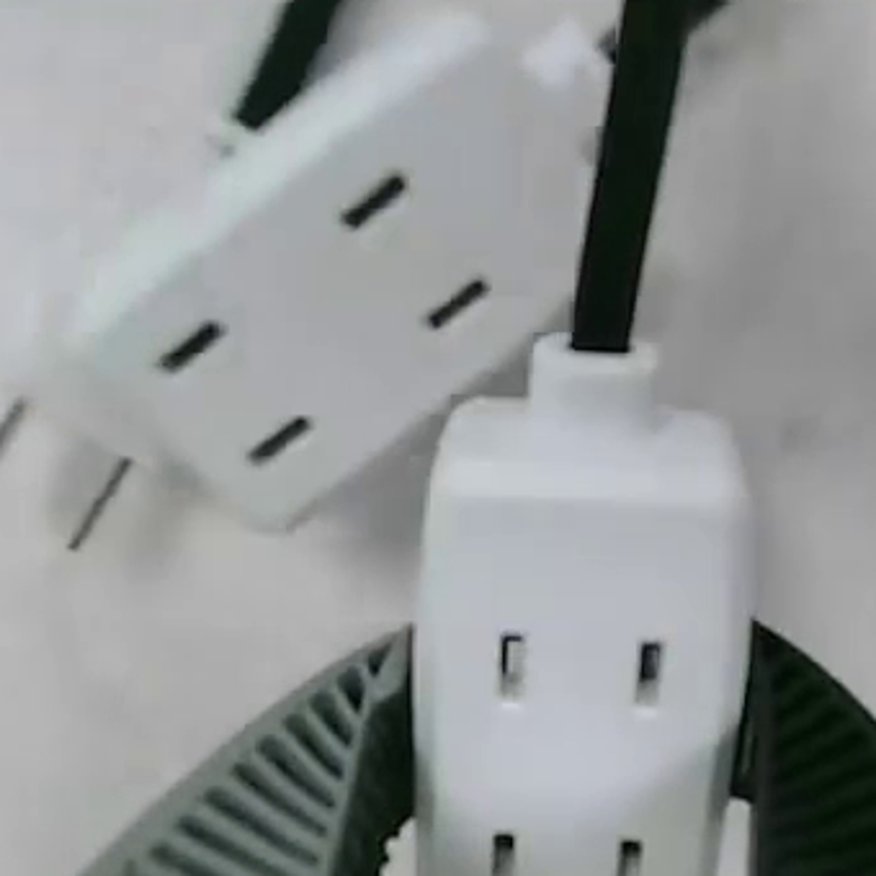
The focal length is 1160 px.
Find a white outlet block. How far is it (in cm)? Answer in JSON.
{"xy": [583, 691], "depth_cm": 10.6}
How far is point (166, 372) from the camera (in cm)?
11.1
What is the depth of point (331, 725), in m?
0.11
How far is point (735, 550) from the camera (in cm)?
10.3
